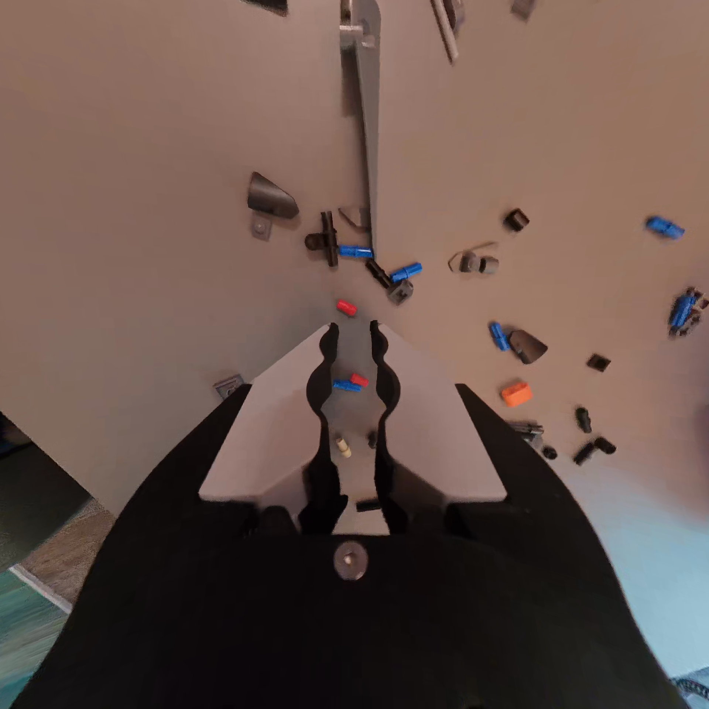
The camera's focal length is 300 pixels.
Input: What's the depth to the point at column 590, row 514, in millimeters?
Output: Around 208 mm.
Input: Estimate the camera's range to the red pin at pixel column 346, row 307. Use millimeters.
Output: Around 149 mm.
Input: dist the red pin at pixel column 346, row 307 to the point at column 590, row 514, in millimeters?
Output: Around 224 mm.
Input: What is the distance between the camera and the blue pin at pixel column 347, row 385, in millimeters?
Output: Around 163 mm.
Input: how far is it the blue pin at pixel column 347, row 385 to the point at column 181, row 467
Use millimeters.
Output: Around 102 mm.
